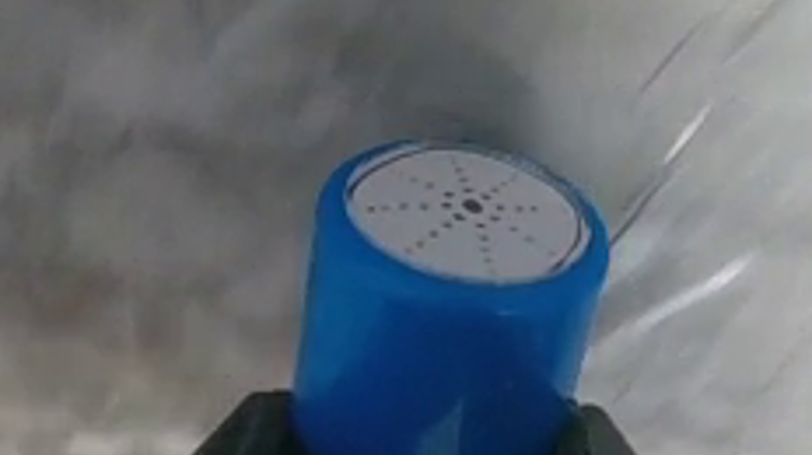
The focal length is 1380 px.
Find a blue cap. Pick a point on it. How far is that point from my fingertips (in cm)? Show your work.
Where the fingertips would meet: at (437, 434), depth: about 14.9 cm
Blue cap: at (453, 253), depth: about 12.2 cm
Ahead = object depth - fingertip depth = 12.2 - 14.9 = -2.7 cm
Right of the fingertips: about 0.2 cm
Down from the fingertips: about -1.9 cm
Total distance = sqrt(ahead^2 + right^2 + down^2) = sqrt((-2.7)^2 + 0.2^2 + (-1.9)^2) = 3.3 cm
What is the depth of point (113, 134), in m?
0.147
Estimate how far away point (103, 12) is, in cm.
13.9
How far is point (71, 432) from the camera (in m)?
0.170
